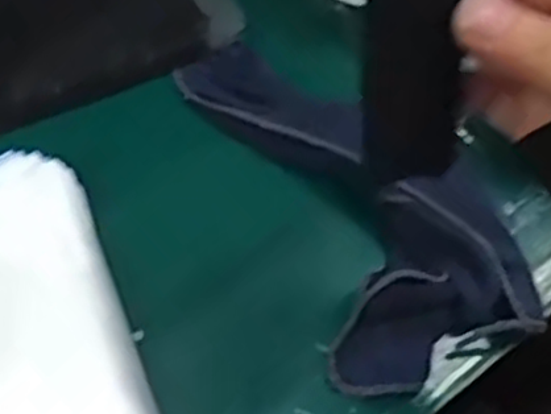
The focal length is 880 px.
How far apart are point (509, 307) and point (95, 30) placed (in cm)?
24.5

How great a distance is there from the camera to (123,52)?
44.1 centimetres

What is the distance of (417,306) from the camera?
0.410 m

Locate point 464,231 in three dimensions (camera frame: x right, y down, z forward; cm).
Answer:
(9.0, 1.1, 42.7)

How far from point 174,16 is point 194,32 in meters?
0.016

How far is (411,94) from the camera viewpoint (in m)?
0.265

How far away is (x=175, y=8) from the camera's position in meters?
0.466

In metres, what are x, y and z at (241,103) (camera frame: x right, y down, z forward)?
(-0.018, -0.055, 0.467)

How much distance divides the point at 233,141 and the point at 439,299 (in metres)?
0.133

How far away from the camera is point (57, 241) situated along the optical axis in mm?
383

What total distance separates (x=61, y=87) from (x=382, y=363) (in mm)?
206

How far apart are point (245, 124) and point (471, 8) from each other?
0.705 ft

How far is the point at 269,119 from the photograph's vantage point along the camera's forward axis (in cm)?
45.7

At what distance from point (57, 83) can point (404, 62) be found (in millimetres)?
229

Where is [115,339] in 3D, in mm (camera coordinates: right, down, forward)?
(-70, 57, 381)

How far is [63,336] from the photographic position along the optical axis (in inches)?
14.39

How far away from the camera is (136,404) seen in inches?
14.65

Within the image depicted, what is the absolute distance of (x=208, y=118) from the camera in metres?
0.465
